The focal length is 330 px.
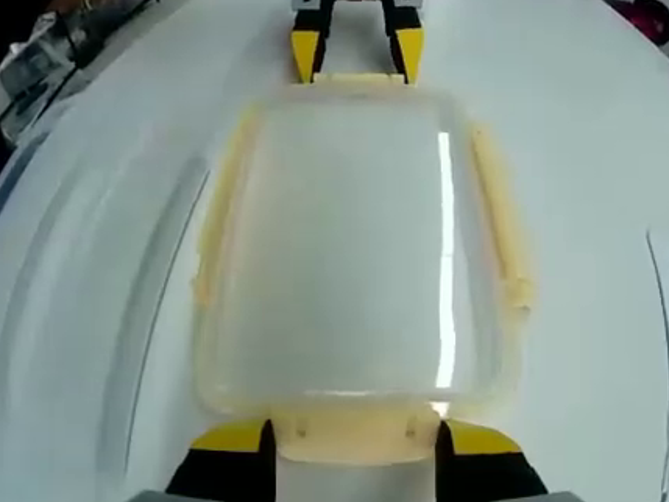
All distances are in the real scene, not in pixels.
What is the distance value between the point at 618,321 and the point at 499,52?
0.935 feet

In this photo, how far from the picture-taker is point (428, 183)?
0.573 feet

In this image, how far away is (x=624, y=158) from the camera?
19.3cm

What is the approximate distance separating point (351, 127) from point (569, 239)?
150mm

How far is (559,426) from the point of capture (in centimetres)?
10.8

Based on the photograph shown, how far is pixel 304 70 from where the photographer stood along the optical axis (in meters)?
0.211

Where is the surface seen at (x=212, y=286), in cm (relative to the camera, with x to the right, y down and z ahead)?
(-5.9, 1.6, 15.0)

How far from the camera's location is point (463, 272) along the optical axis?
14.8 centimetres

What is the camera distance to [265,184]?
0.179m

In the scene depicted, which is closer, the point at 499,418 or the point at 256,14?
the point at 499,418

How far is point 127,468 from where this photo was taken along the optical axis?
106 mm

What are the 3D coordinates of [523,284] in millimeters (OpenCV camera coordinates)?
(93, 15, 143)

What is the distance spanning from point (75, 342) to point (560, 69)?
48.8 cm

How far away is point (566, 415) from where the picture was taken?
4.31 inches

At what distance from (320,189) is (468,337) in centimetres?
10.6

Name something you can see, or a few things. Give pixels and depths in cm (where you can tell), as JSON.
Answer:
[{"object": "clear storage box", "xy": [346, 243]}, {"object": "side latches", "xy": [512, 237], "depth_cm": 15.6}]

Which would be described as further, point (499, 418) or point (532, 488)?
point (499, 418)

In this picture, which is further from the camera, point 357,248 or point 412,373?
point 357,248
